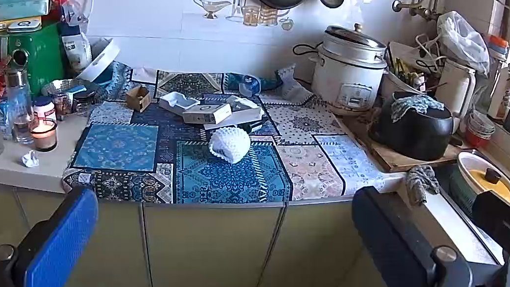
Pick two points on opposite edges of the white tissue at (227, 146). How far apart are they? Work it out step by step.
Physical size ≈ 8.2 cm
Endpoints: (222, 158), (237, 127)
Size in the image = √((237 − 222)² + (158 − 127)²) = 34 px
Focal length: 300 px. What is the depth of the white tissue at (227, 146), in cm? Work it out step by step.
Distance = focal length × physical size ÷ size in the image = 300 × 8.2 ÷ 34 = 72.4 cm
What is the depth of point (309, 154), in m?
0.756
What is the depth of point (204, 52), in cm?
107.1
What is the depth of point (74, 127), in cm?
74.6
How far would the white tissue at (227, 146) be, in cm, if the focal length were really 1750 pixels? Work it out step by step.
Distance = focal length × physical size ÷ size in the image = 1750 × 8.2 ÷ 34 = 422.1 cm
